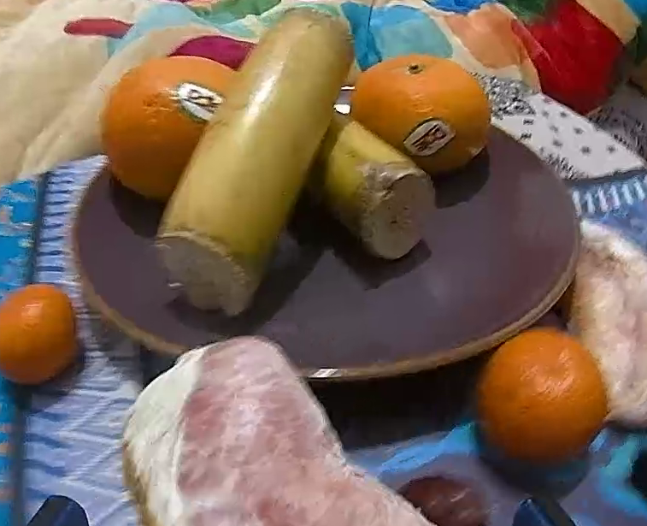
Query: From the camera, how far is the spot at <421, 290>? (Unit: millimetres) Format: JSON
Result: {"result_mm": 173}
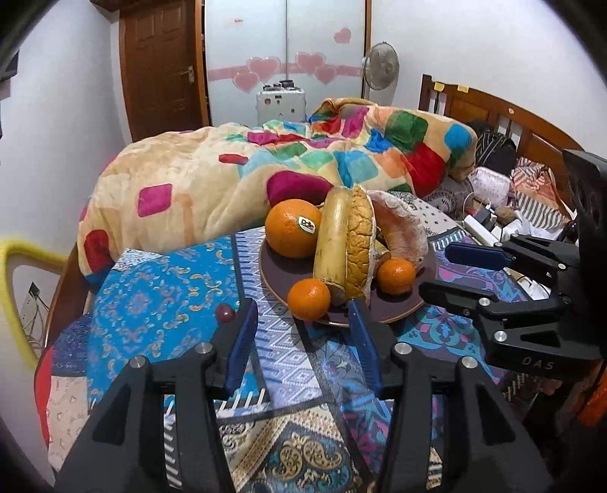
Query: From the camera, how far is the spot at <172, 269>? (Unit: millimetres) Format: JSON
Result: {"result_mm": 248}
